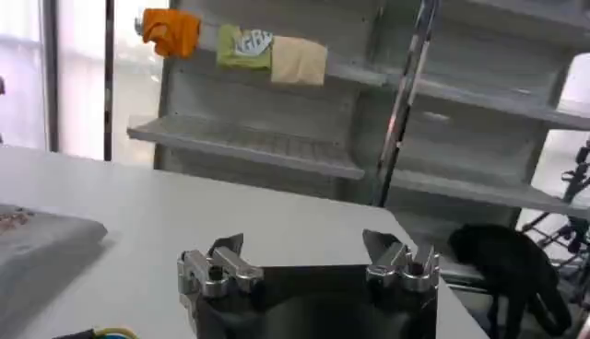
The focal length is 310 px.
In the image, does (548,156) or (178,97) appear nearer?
(178,97)

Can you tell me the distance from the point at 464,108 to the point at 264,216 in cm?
138.0

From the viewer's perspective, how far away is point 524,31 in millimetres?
1321

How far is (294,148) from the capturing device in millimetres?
1290

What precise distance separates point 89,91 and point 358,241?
1787 mm

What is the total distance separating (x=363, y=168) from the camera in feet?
4.077

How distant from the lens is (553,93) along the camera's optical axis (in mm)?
1505

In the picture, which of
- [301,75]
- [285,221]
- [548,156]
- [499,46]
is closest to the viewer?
[285,221]

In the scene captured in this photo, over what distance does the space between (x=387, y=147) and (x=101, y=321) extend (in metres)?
0.958

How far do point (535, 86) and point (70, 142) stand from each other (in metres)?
2.498

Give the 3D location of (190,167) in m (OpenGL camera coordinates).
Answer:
(-0.537, 0.041, -1.515)

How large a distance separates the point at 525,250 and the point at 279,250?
1345 mm

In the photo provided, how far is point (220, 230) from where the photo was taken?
1.448ft

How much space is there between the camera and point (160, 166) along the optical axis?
4.946 ft

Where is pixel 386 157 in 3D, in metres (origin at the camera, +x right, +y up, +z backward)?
(0.308, 0.061, -1.068)

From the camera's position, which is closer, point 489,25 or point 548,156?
point 489,25

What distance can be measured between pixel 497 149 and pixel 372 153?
0.855 m

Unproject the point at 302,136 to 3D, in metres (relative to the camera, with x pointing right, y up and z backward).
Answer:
(0.021, 0.191, -1.513)

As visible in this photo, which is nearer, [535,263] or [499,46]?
[535,263]

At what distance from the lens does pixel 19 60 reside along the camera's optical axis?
1.614 metres

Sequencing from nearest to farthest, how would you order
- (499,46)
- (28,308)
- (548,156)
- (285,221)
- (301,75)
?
(28,308)
(285,221)
(301,75)
(499,46)
(548,156)

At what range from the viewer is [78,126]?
170.6cm

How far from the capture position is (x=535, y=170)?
1590mm
